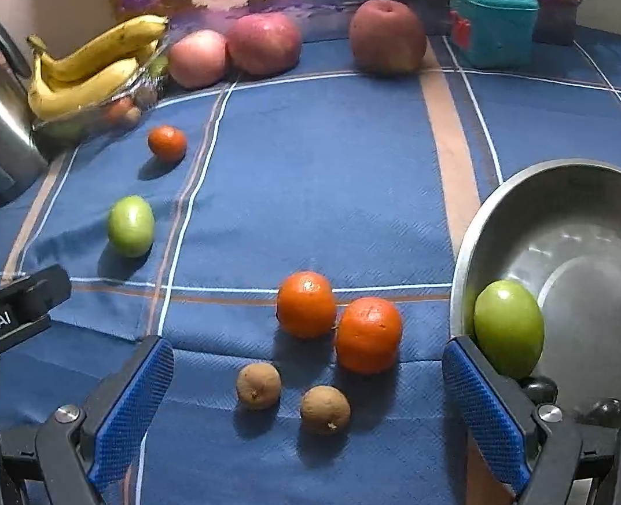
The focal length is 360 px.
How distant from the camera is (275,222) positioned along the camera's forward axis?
24.7 centimetres

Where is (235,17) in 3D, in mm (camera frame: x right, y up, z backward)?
(-88, 279, -348)

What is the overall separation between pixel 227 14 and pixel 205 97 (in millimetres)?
116

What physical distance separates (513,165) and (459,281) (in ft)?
0.416

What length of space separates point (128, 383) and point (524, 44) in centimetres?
40.8

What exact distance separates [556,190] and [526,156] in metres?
0.049

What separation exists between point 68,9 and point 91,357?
0.456m

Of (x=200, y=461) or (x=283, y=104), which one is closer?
(x=200, y=461)

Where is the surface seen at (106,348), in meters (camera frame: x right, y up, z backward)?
(-0.148, -0.071, -0.221)

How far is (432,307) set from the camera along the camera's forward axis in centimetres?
19.8

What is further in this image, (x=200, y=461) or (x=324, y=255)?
(x=324, y=255)

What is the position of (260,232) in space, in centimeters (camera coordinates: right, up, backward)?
(-3.5, 1.4, -24.6)

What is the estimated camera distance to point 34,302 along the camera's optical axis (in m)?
0.093

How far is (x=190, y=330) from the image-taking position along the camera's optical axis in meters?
0.218

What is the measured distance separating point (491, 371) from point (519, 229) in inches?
5.79

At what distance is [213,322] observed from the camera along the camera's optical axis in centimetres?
21.8

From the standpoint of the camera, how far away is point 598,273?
0.184m

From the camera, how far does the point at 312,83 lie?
0.321m

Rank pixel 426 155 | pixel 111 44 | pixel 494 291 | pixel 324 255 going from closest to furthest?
pixel 494 291
pixel 324 255
pixel 426 155
pixel 111 44

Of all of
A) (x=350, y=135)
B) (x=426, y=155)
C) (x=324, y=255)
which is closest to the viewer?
(x=324, y=255)

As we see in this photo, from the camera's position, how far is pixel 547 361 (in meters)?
0.168

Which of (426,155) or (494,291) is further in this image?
(426,155)

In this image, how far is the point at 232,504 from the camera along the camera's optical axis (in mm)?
160
